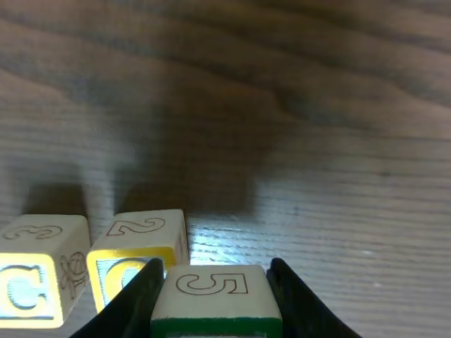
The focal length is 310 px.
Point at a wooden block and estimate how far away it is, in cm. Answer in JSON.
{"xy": [216, 301], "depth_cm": 7.3}
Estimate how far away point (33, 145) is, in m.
0.120
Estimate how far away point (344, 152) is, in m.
0.120
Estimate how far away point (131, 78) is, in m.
0.113
